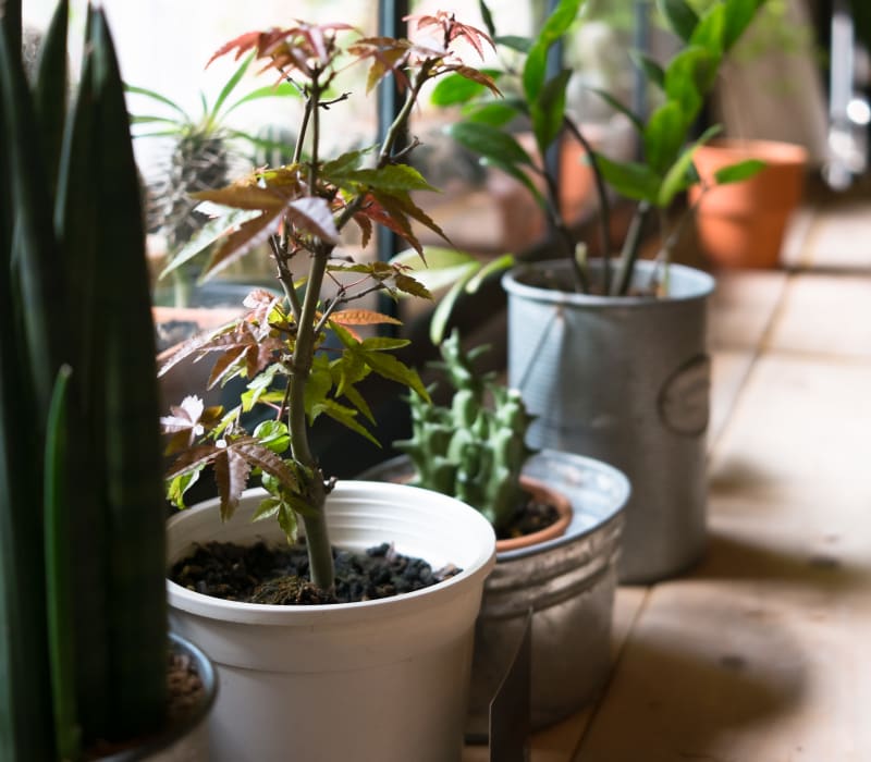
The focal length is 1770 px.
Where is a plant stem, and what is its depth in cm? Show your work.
Position in the image: (301, 381)
Edges: (314, 76), (318, 586)
Span in the image = √((318 - 314)² + (586 - 76)²) = 510 px
True span ≈ 20.9 cm
Depth = focal length · true span / span in the image = 1770 · 20.9 / 510 = 72.5 cm
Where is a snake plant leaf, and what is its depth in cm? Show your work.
Position in the image: (127, 412)
Edges: (100, 9), (144, 733)
Span in the image = √((144 - 100)² + (733 - 9)²) = 725 px
True span ≈ 25.3 cm
Depth = focal length · true span / span in the image = 1770 · 25.3 / 725 = 61.8 cm
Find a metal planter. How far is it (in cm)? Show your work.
Position in the image: (623, 398)
Edges: (564, 261), (688, 564)
Span in the image = √((688 - 564)² + (564 - 261)²) = 327 px
True span ≈ 18.7 cm
Depth = focal length · true span / span in the image = 1770 · 18.7 / 327 = 101.2 cm
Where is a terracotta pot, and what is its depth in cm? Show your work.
Position in the image: (748, 201)
Edges: (727, 266), (768, 140)
Span in the image = √((768 - 727)² + (266 - 140)²) = 133 px
True span ≈ 14.1 cm
Depth = focal length · true span / span in the image = 1770 · 14.1 / 133 = 187.6 cm
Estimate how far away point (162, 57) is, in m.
0.857
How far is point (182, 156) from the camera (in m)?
0.874
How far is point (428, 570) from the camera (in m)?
0.788
